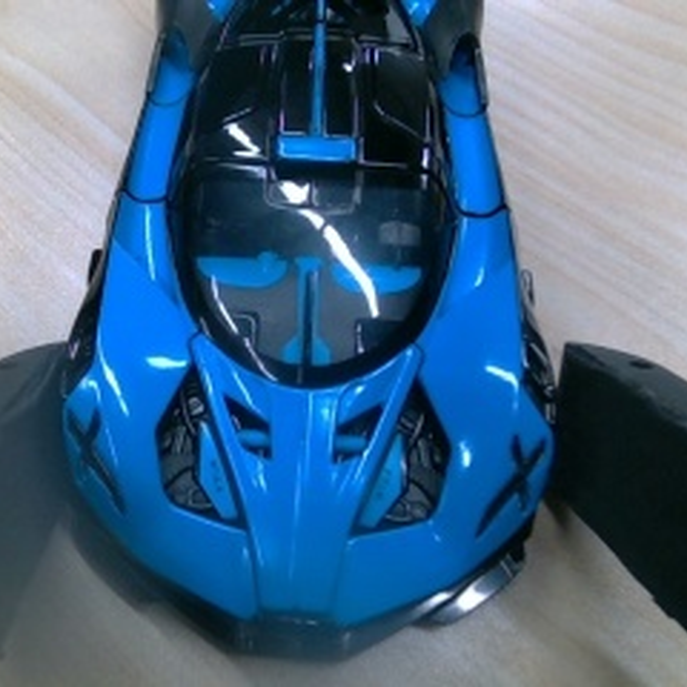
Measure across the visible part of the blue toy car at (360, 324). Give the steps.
True size ~ 5.8 cm
Edges: (75, 324), (533, 324)
Size in pixels = 533 - 75 = 458 px
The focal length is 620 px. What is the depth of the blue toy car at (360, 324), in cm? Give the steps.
Depth = focal length * true size / size in pixels = 620 * 5.8 / 458 = 7.9 cm
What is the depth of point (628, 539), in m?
0.076
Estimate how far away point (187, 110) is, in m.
0.093
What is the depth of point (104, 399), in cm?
7.5
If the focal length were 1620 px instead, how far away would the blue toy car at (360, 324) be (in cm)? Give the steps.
Depth = focal length * true size / size in pixels = 1620 * 5.8 / 458 = 20.5 cm
